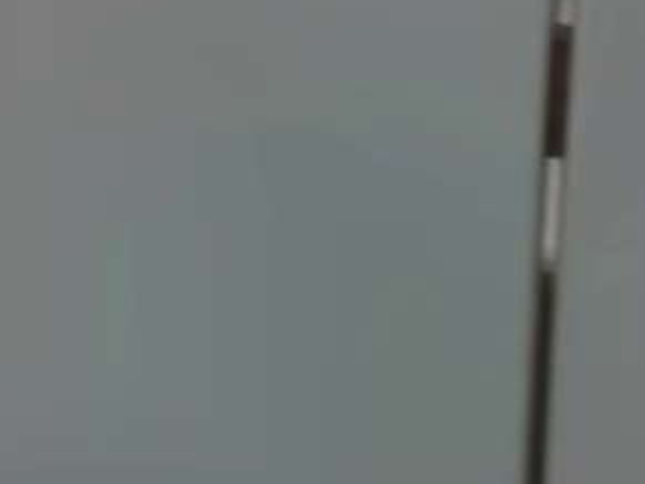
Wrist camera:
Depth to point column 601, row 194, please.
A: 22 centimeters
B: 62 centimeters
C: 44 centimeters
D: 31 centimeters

C

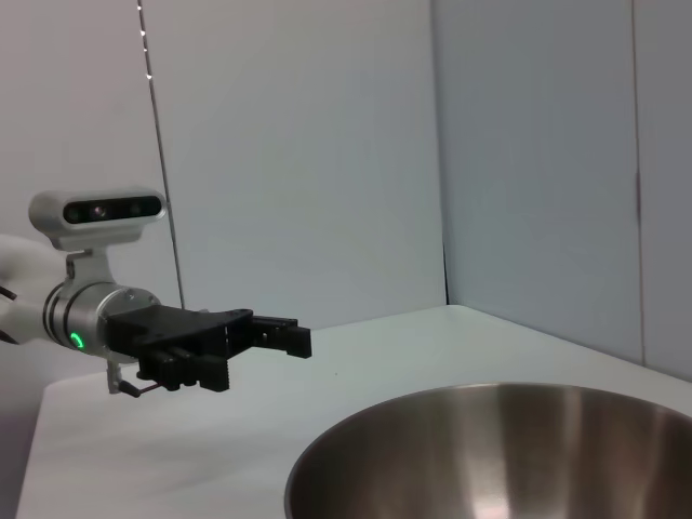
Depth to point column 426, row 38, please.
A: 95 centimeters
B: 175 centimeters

A

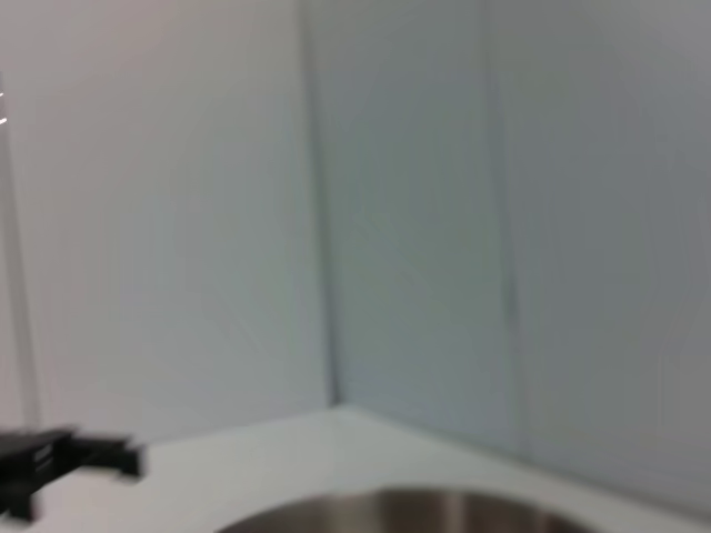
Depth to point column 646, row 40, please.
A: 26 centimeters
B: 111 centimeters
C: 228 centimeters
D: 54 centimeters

D

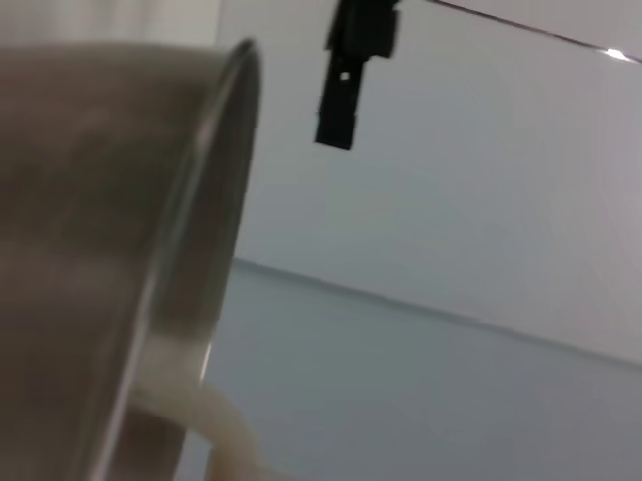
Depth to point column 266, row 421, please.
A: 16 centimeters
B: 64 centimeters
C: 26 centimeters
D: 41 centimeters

B

